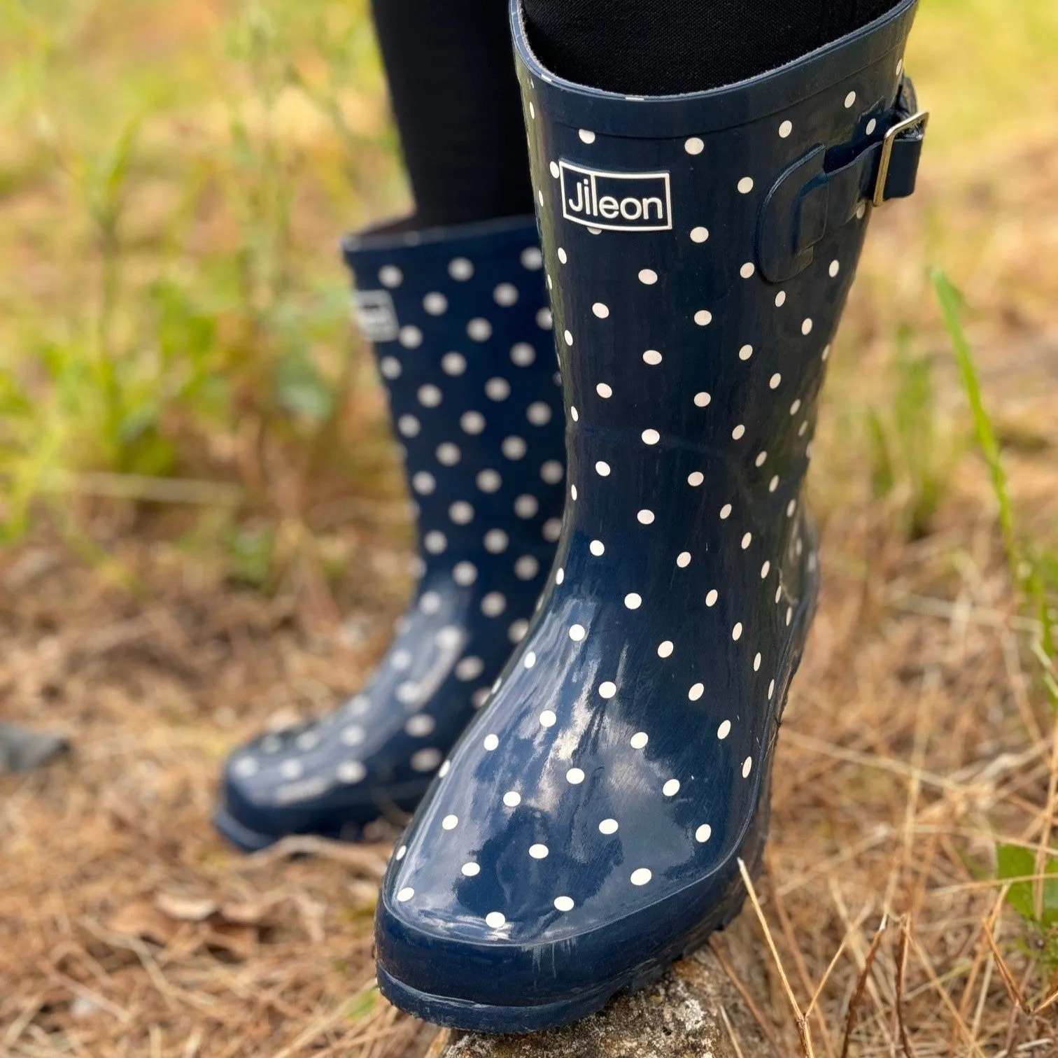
(1) Please estimate how far the boot buckle near 889,150 lies from the jileon logo patch near 616,199. Reply in plain English.
Solution: A straight line from the boot buckle near 889,150 to the jileon logo patch near 616,199 would be 103 millimetres long.
(2) In terms of distance from the camera, does the polka dot rain boot near 464,526 exceed the jileon logo patch near 616,199?
Solution: yes
(3) Verify: the surface at 840,866 has smaller depth from the camera than the boot strap.
Solution: no
(4) Give me the depth of the boot buckle. Reply in plain English.
Solution: The z-distance from the camera to the boot buckle is 740 millimetres.
